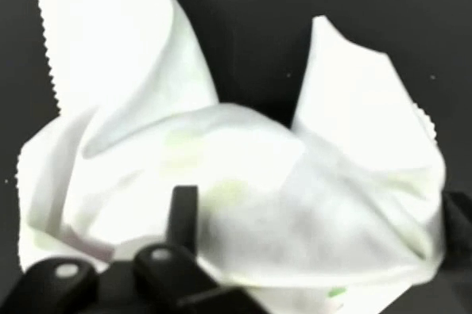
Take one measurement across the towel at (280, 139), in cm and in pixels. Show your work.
Physical span ≈ 13.4 cm
Edge pixels: (52, 80), (444, 183)
Span in the image = √((444 - 52)² + (183 - 80)²) = 405 px
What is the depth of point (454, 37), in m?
0.198
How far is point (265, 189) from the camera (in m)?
0.157
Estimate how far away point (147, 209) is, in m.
0.158
